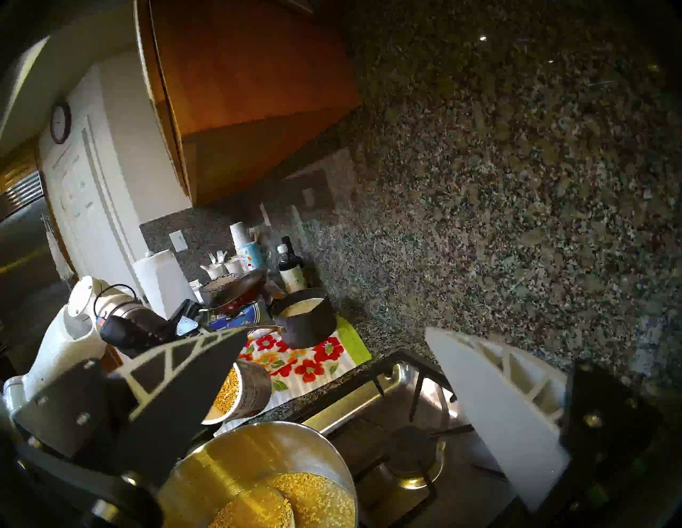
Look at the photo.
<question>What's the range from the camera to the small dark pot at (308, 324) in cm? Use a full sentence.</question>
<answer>Looking through the camera, the small dark pot at (308, 324) is about 58.6 cm away.</answer>
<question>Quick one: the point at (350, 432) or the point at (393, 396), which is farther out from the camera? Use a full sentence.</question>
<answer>In terms of distance to the camera, between the point at (393, 396) and the point at (350, 432) the larger belongs to the point at (393, 396).</answer>
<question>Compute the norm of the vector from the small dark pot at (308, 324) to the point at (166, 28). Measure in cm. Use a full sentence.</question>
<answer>distance from the small dark pot at (308, 324) to the point at (166, 28) is roughly 57.6 cm</answer>
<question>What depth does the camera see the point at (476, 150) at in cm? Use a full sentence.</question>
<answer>From the lens, the point at (476, 150) is about 27.8 cm away.</answer>
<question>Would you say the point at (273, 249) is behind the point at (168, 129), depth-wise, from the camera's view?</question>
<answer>Yep</answer>
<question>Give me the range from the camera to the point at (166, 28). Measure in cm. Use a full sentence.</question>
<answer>From the lens, the point at (166, 28) is about 25.7 cm away.</answer>
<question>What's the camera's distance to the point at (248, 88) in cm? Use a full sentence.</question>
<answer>From the viewpoint of this photo, the point at (248, 88) is 32.2 cm away.</answer>
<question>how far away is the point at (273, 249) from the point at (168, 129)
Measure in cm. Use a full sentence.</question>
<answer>The point at (273, 249) lies at a distance from the point at (168, 129) of about 87.2 cm.</answer>
